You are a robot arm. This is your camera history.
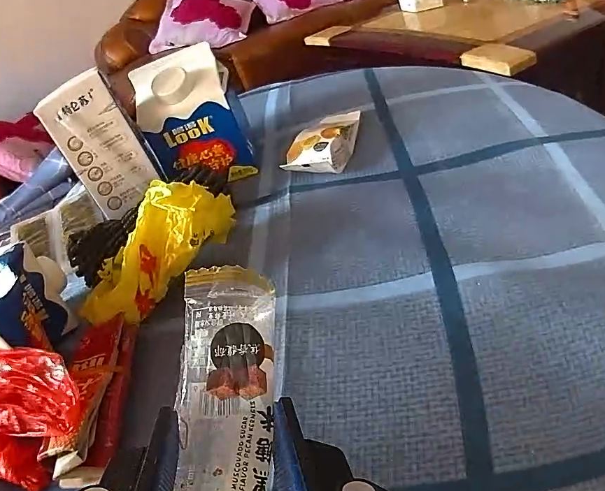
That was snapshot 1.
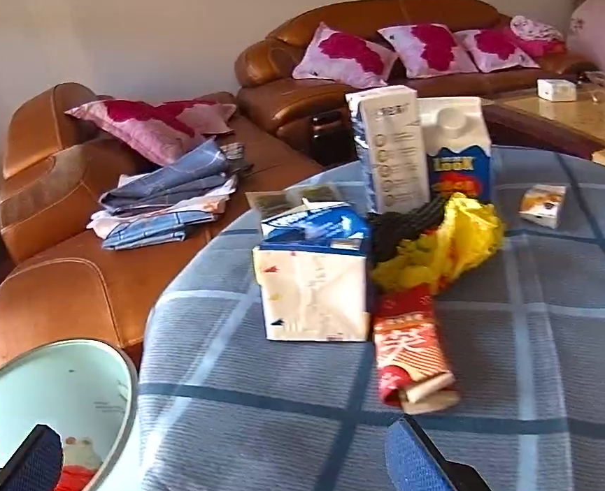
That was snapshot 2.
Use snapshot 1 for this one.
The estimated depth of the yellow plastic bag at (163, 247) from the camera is 228 mm.
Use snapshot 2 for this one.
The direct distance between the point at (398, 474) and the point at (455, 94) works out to 2136 mm.
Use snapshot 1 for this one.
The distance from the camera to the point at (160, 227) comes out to 228 mm.
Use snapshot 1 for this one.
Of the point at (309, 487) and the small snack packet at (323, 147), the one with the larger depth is the small snack packet at (323, 147).
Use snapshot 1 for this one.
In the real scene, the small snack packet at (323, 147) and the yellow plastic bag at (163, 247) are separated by 133 mm, point to point.
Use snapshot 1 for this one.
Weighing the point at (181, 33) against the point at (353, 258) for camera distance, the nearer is the point at (353, 258).
